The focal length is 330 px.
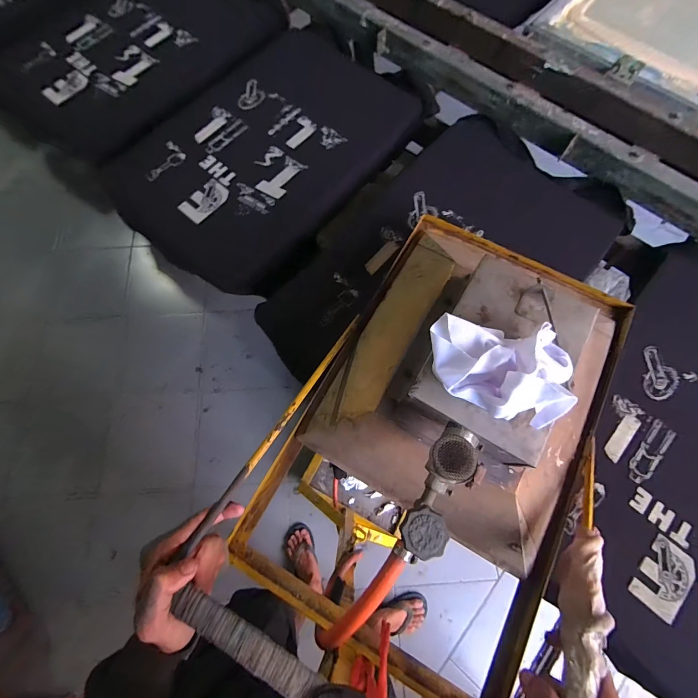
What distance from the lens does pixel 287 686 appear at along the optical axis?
0.864ft

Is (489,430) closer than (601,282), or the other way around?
(489,430)

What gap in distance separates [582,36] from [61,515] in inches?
91.51

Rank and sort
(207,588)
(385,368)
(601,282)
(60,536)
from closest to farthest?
(207,588) → (385,368) → (601,282) → (60,536)

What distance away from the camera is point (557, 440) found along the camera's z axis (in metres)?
0.432

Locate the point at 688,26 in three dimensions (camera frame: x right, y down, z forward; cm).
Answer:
(75.9, -72.0, 72.6)

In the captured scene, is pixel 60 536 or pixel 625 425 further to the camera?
pixel 60 536

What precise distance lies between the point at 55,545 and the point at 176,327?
96.8 centimetres

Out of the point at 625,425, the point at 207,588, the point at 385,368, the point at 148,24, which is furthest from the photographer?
the point at 148,24

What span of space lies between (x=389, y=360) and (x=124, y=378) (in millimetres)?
1499

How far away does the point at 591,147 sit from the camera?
0.624 meters

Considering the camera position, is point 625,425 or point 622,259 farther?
point 622,259

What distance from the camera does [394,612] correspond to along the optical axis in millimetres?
1105

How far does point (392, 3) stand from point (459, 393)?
94.8 cm

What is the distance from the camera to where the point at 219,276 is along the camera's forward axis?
0.606 meters

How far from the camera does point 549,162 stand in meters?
0.661

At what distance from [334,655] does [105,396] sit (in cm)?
168.1

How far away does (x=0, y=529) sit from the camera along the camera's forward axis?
121.5 centimetres

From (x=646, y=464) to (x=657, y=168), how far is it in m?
0.526

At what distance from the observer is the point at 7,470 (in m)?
1.310

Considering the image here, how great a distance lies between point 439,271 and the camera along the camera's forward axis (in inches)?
19.69

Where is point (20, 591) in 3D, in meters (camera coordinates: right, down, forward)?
(-1.144, 0.844, 1.133)

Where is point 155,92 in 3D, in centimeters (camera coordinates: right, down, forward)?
(-42.3, -55.9, 70.9)
